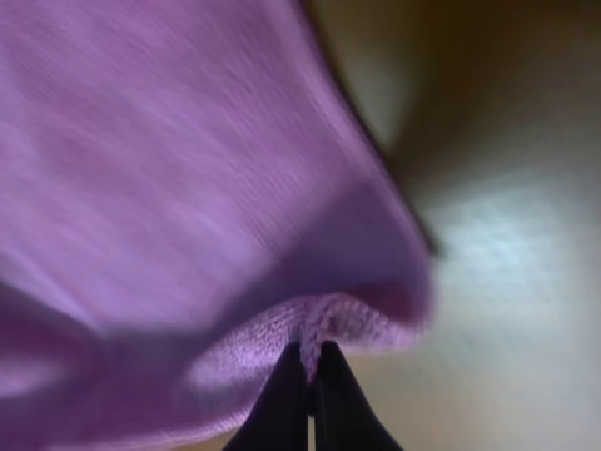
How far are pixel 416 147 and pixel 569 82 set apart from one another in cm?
3.0

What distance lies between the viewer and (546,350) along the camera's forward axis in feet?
0.34

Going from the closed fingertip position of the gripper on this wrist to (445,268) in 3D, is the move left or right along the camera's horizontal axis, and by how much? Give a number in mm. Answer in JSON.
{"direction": "right", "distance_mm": 36}

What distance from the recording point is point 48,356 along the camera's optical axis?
7.21 inches

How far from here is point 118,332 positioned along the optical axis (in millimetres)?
162

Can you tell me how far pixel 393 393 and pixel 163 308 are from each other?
87 mm

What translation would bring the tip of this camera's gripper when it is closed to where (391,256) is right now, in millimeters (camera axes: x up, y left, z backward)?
(26, -22, -10)

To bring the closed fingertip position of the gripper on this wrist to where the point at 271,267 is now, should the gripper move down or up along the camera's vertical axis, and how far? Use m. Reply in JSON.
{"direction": "up", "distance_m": 0.022}

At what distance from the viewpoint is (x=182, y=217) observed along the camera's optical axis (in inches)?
4.84

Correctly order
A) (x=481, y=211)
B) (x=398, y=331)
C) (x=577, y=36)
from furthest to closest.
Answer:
(x=398, y=331) → (x=481, y=211) → (x=577, y=36)

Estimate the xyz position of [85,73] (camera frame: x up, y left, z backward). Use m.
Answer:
(0.040, 0.057, -0.107)

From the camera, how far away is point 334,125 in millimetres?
91

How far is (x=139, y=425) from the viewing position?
0.17 metres

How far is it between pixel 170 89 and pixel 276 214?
0.136 feet

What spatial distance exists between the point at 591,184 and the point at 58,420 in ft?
0.73

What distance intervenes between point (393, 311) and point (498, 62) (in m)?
0.07

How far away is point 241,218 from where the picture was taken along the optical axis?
4.56 inches

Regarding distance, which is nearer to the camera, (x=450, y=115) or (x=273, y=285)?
(x=450, y=115)

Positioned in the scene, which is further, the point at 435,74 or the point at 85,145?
the point at 85,145

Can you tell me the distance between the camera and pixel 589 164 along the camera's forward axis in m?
0.08

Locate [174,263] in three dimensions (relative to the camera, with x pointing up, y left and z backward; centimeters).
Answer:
(-1.3, 4.1, -13.4)

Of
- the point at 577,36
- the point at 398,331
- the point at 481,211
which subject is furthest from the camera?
the point at 398,331

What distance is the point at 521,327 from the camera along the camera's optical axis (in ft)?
0.34

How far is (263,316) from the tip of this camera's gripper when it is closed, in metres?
0.04

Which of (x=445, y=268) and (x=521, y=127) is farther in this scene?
(x=445, y=268)

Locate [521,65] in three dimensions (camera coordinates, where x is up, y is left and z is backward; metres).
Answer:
(0.029, -0.040, -0.072)

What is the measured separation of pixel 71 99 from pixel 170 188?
3.6cm
